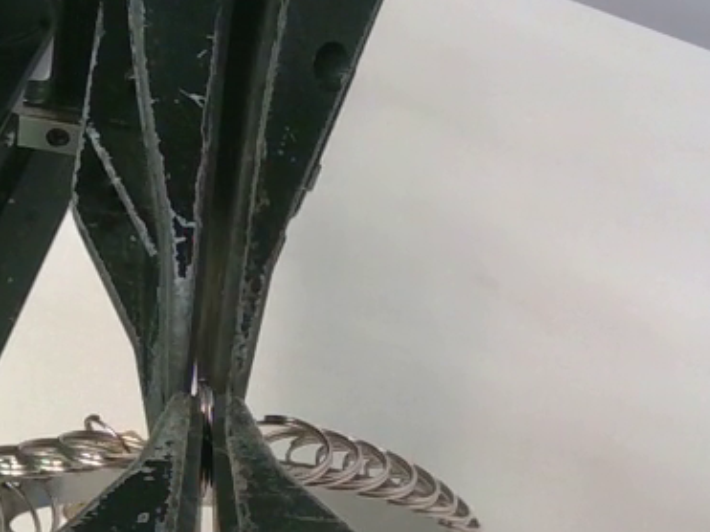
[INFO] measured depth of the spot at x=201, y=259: 0.158 m
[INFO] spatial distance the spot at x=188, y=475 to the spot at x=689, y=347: 0.454 m
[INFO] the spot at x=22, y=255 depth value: 0.390 m
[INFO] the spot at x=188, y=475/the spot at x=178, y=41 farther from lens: the spot at x=178, y=41
